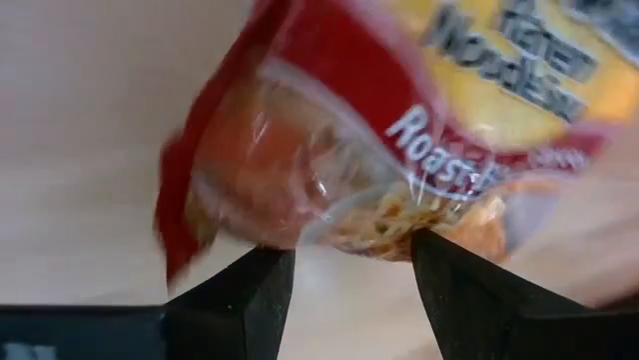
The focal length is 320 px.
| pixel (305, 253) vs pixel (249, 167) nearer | Pixel (249, 167). |
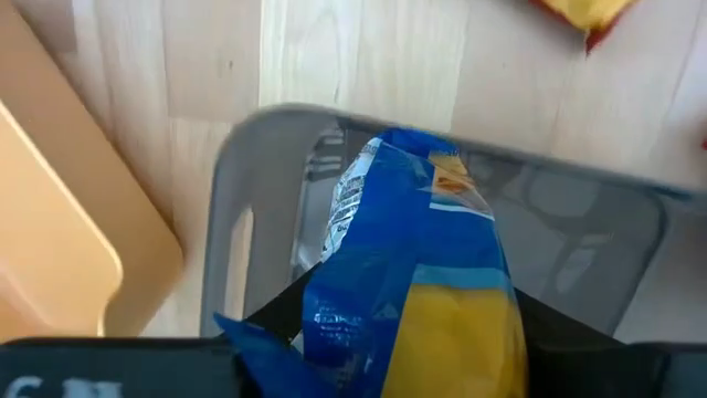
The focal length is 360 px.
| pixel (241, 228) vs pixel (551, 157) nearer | Pixel (551, 157). |
